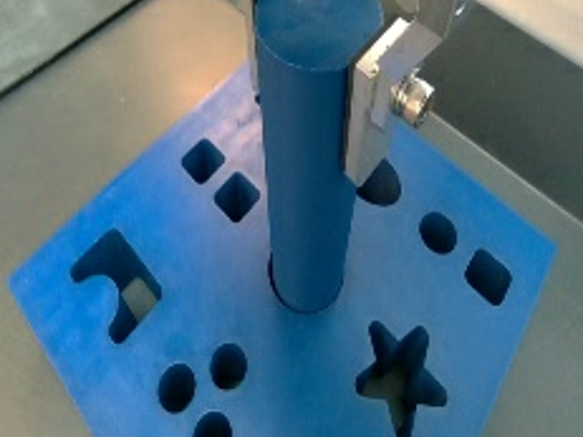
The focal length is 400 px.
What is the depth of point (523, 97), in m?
0.295
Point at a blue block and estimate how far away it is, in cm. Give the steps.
Pixel: (442, 284)
Opposite edges: (58, 232), (487, 410)
Span in pixels = sqrt((487 - 58)^2 + (410 - 232)^2) = 464 px
Physical span: about 24.4 cm
Distance from the camera = focal length * physical span / span in pixels = 400 * 24.4 / 464 = 21.0 cm
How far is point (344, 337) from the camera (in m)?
0.205
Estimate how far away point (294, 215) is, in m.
0.152
